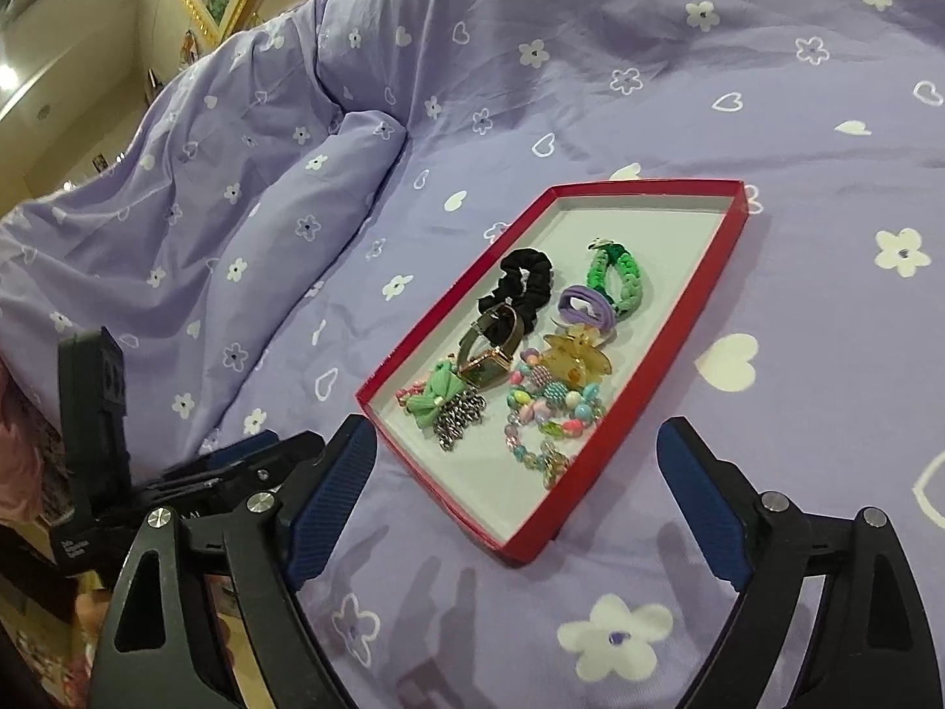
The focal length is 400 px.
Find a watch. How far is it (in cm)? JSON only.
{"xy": [492, 363], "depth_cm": 26.9}
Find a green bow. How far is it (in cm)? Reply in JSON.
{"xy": [445, 384], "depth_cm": 27.2}
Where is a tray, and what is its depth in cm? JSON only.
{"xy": [680, 228], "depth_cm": 29.5}
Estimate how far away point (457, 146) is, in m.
0.609
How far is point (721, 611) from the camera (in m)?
0.102
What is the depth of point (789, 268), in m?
0.208
